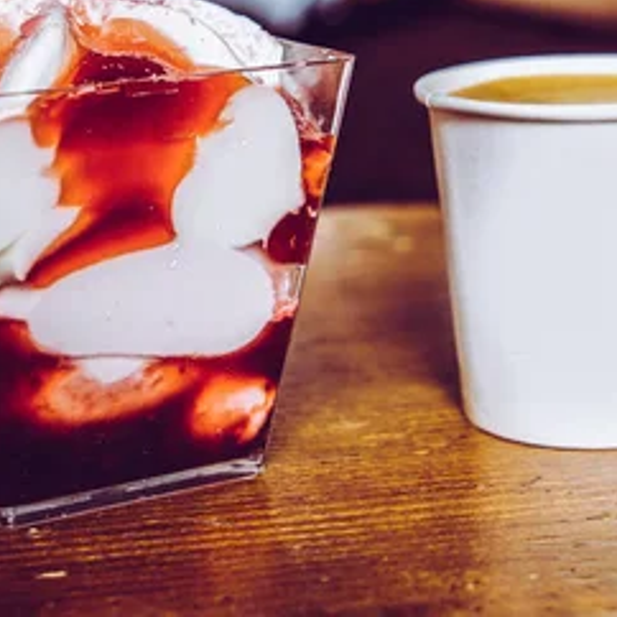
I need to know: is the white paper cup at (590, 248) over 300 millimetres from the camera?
Yes
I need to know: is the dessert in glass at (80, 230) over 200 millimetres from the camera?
Yes
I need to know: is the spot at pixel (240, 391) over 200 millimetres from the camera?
Yes
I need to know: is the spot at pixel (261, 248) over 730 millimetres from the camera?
No
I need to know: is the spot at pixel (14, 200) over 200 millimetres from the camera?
Yes
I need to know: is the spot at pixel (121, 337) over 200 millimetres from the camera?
Yes
